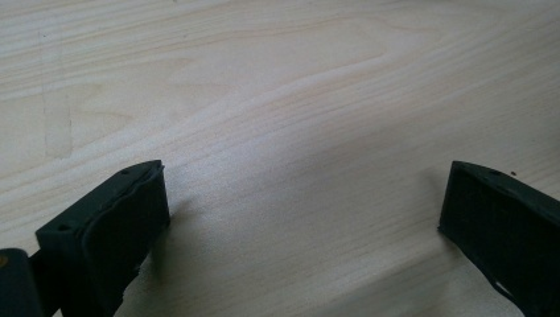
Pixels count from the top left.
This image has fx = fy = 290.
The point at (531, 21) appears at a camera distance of 144 mm.
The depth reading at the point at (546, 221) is 60 mm.
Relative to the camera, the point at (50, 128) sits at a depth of 117 mm.
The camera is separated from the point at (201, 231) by 100 mm.
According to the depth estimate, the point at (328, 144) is 115 mm from the camera.
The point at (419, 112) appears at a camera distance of 121 mm.
